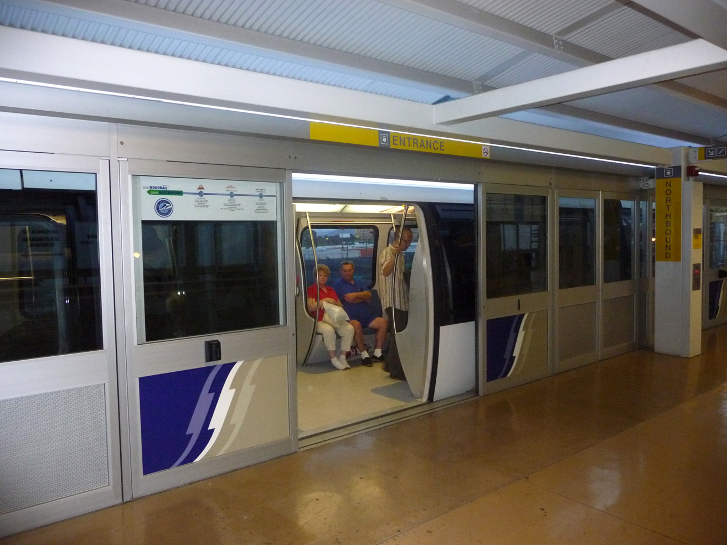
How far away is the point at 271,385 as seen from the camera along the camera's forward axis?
4160mm

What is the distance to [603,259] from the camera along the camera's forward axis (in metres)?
7.12

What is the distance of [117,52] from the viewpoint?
9.74ft

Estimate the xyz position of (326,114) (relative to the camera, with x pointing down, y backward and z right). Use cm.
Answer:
(-105, -377, -24)

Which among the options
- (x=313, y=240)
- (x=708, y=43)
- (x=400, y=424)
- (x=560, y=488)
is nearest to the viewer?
(x=708, y=43)

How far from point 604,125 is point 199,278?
455 centimetres

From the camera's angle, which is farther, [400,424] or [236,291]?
[400,424]

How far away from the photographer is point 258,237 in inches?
162

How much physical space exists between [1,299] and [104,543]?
1.46 m

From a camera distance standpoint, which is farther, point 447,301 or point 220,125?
point 447,301

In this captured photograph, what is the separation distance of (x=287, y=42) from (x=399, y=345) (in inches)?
139

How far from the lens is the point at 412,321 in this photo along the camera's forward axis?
588 centimetres

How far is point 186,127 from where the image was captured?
3557mm

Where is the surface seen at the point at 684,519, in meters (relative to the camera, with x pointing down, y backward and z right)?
(1.45, -3.33, 1.88)

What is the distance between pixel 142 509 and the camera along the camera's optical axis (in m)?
3.46

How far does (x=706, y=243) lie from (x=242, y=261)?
27.6 ft

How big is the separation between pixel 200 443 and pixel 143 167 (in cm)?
185

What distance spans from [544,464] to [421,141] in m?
2.64

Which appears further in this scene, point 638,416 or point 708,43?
point 638,416

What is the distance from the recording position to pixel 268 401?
13.6 feet

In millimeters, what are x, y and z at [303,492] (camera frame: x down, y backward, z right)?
(1431, -3693, -388)

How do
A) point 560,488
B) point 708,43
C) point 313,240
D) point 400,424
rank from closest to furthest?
1. point 708,43
2. point 560,488
3. point 400,424
4. point 313,240

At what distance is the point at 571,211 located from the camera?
21.9 ft
